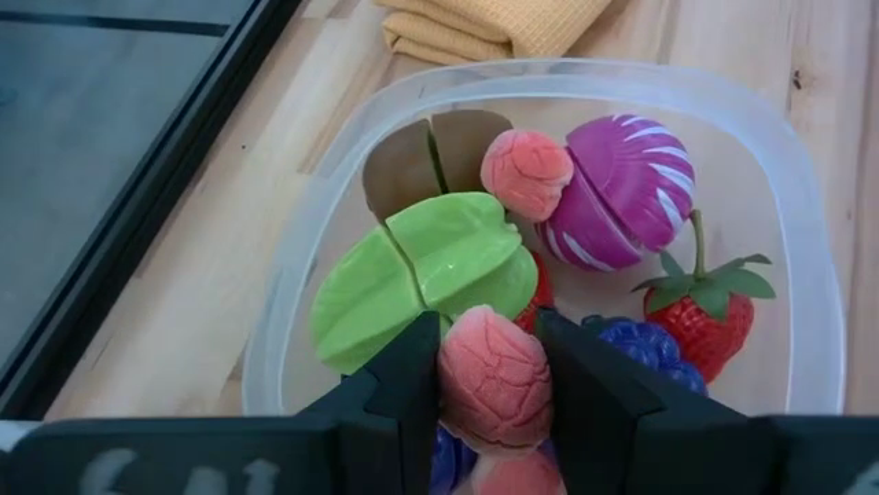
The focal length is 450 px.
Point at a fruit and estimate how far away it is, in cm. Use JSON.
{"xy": [697, 303], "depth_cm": 14.2}
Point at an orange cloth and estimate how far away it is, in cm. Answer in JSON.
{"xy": [447, 32], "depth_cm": 24.1}
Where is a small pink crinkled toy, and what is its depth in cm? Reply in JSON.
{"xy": [496, 380], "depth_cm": 8.6}
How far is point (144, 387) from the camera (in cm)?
22.9
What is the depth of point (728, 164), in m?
0.190
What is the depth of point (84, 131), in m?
1.384
